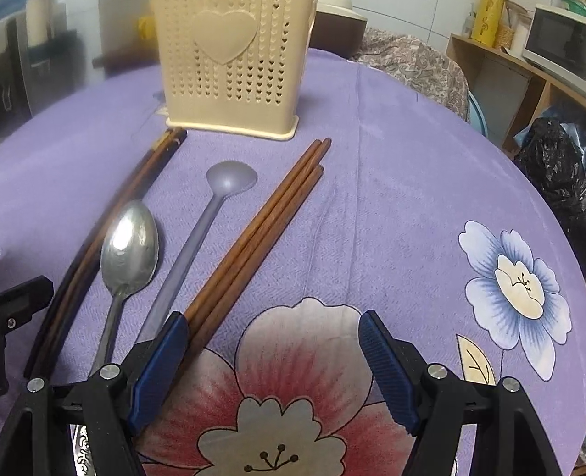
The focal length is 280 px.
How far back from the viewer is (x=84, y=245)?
0.143 metres

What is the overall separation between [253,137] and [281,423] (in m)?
0.231

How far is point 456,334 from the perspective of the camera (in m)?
0.140

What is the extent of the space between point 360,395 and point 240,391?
2.16 inches

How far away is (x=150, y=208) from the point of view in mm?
173

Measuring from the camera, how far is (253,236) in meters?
0.165

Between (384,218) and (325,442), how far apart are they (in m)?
0.151

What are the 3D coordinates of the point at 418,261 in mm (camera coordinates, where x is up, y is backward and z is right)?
(-15, -174, 83)

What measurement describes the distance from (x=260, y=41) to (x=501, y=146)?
107.7cm

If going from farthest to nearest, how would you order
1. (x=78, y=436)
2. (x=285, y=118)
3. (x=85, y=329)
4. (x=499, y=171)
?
(x=499, y=171) → (x=285, y=118) → (x=85, y=329) → (x=78, y=436)

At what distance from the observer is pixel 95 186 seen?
0.592 ft

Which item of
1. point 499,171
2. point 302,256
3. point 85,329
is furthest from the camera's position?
point 499,171

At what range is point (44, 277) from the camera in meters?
0.105

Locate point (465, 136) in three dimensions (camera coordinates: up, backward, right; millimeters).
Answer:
(152, -349, 263)

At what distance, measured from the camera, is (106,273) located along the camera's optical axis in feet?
0.419

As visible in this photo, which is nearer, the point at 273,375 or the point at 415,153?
the point at 273,375

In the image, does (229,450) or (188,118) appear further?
(188,118)

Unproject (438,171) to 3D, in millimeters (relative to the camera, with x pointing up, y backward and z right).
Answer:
(69, -259, 151)

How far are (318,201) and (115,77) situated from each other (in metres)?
0.462

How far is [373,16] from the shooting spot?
858 mm

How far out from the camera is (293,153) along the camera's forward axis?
237 millimetres

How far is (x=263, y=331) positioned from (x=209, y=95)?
21.0cm

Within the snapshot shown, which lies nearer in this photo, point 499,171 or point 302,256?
point 302,256
